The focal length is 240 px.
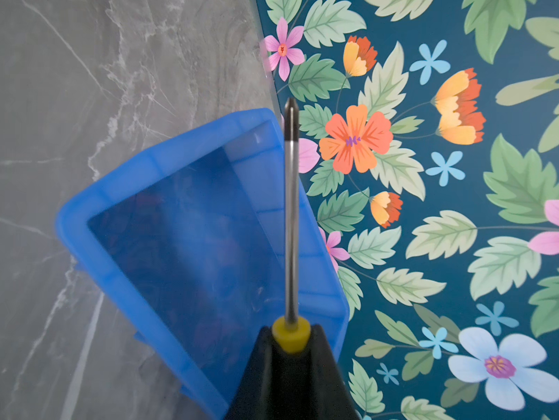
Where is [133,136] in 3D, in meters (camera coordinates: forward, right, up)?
(0.151, -0.093, 0.044)

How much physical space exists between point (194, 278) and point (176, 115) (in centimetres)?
11.3

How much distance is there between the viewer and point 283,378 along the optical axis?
0.223 feet

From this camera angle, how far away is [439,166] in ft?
0.725

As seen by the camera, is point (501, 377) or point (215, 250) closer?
point (215, 250)

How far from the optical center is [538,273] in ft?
0.654

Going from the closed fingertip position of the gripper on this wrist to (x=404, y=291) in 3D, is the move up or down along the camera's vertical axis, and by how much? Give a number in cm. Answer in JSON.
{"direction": "down", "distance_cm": 4.0}

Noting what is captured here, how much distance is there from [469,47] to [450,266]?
0.188 metres

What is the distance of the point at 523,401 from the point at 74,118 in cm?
42.4

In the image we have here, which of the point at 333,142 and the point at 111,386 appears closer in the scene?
the point at 111,386

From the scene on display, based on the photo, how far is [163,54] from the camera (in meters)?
0.173

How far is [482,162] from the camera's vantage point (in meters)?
0.203

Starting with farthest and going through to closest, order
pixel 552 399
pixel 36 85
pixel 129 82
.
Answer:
pixel 552 399, pixel 129 82, pixel 36 85

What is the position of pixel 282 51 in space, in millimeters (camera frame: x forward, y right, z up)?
(278, 4, 178)

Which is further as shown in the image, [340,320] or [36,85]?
[340,320]

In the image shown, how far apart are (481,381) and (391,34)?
34.1cm

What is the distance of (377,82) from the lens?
233 mm

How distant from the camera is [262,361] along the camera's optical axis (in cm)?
6.8

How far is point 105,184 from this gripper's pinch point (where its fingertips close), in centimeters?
8.4

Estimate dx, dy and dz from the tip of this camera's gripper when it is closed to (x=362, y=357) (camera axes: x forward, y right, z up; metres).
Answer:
(0.222, 0.110, -0.137)

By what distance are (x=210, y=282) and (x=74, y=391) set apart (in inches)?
3.27

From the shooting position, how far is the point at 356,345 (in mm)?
319

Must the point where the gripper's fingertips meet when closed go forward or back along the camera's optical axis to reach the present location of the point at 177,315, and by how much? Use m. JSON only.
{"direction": "forward", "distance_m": 0.062}

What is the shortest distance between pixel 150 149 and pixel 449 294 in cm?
29.2

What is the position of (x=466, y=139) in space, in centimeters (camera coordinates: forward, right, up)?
(20.5, 16.8, 5.9)

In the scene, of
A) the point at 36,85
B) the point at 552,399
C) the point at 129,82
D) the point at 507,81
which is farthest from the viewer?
the point at 552,399

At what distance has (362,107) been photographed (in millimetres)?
246
